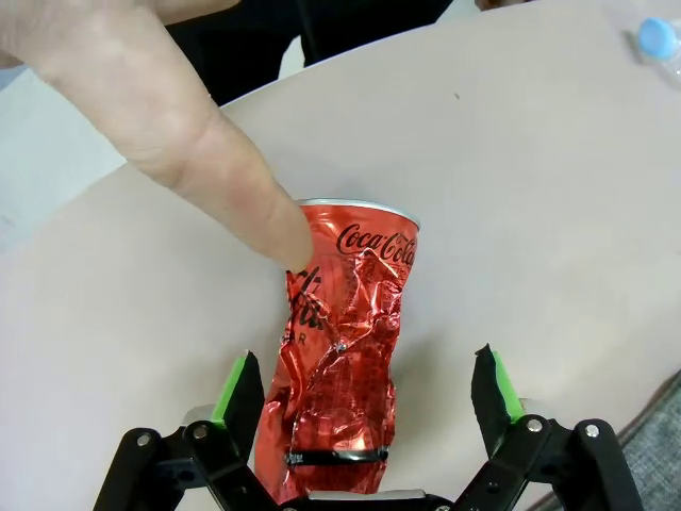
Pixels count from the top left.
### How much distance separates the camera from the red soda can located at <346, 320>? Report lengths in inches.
5.2 inches.

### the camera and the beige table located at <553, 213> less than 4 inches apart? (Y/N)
N.

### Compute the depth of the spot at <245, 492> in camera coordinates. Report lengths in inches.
3.1 inches.

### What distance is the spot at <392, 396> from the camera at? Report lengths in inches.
5.6 inches.

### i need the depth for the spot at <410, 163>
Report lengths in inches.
7.2 inches.

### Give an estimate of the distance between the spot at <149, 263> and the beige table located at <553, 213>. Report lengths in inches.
8.3 inches.

